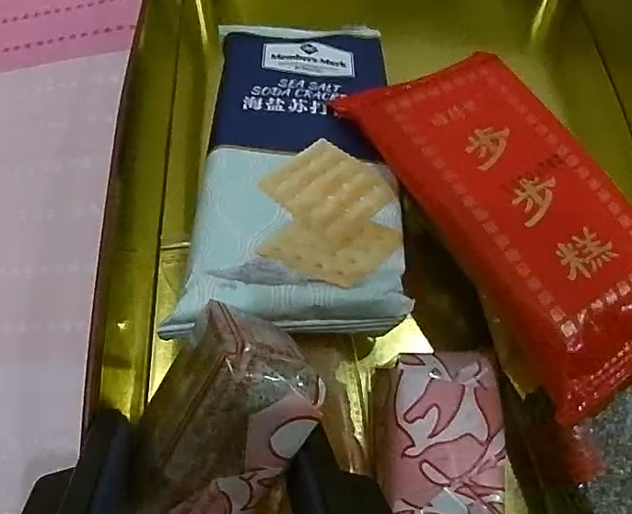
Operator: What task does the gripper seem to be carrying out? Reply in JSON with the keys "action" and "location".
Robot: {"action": "picking up or placing a wrapped snack", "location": "a shiny gold-coloured box or tray"}
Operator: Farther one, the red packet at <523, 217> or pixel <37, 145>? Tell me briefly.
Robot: It would be pixel <37, 145>.
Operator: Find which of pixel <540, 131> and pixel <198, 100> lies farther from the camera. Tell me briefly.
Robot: It's pixel <198, 100>.
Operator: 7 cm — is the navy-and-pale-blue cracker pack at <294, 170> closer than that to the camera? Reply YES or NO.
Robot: NO
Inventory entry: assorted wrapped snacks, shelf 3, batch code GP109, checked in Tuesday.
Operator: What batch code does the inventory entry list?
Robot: Batch code GP109
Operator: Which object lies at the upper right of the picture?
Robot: It is a shiny red packet with gold Chinese characters on it.
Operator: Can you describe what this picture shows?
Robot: A dark two-fingered gripper is at a wrapped item in a shiny gold container that holds several packaged snacks.
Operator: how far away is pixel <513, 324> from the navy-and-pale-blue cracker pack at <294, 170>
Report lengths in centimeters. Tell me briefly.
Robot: The distance is about 6.8 cm.
